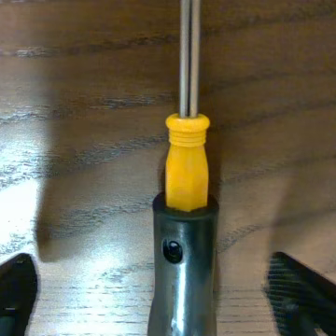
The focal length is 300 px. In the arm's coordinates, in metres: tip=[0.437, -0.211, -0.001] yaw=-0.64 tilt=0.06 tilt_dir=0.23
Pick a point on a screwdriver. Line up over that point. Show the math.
Screwdriver: pixel (186, 168)
Where the gripper would land: (145, 260)
Error right in the picture ≈ 0.009 m
Error up in the picture ≈ 0.039 m
Picture right, in the arm's axes = (cos(yaw), sin(yaw)) = (cos(-0.64), sin(-0.64)) = (0.802, -0.597)
Picture up, in the arm's axes = (-sin(yaw), cos(yaw)) = (0.597, 0.802)
Move = error right × picture right + error up × picture up = 0.009 × (0.802, -0.597) + 0.039 × (0.597, 0.802) = (0.031, 0.026) m
Goal = tip + move = (0.437, -0.211) + (0.031, 0.026) = (0.468, -0.185) m
Length of the move = √(0.031² + 0.026²) = 0.040 m
Lined up already (within 0.02 m)? 0.040 ≥ 0.02, so no
